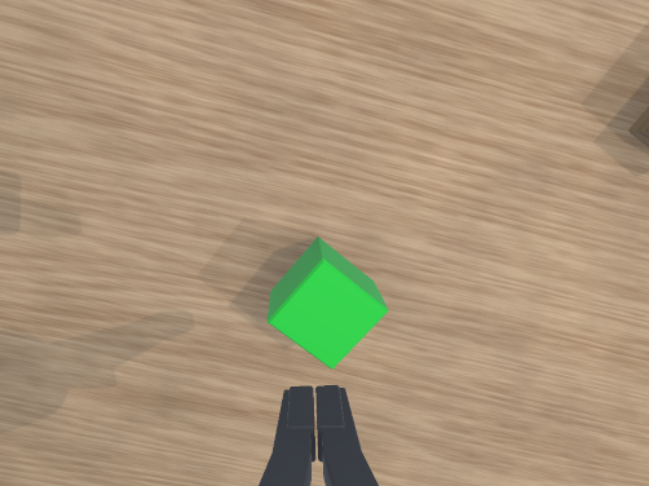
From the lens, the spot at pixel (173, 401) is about 29.7 cm away.
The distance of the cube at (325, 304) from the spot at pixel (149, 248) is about 11.9 cm.
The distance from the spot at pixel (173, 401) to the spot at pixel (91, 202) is 14.7 cm.
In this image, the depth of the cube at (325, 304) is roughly 23.4 cm.
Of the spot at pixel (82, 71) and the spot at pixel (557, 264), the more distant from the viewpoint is the spot at pixel (557, 264).
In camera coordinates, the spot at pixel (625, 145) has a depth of 27.2 cm.
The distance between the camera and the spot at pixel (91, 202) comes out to 25.6 cm.
